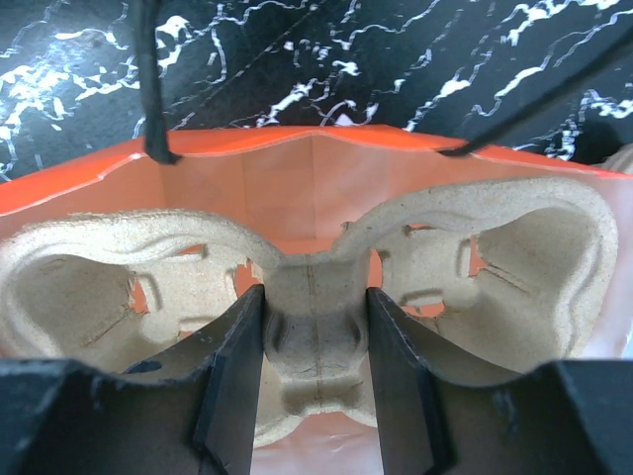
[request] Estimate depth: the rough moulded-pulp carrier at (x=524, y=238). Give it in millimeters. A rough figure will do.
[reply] Approx. 150 millimetres
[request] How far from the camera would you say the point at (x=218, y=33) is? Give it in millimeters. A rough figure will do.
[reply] Approx. 314 millimetres
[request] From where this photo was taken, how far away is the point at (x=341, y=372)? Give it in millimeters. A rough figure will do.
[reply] Approx. 136 millimetres
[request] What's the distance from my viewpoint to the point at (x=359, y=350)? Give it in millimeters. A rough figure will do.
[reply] Approx. 133 millimetres
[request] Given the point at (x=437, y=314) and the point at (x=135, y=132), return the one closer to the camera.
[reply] The point at (x=437, y=314)
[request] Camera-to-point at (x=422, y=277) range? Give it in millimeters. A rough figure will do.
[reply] Approx. 167 millimetres
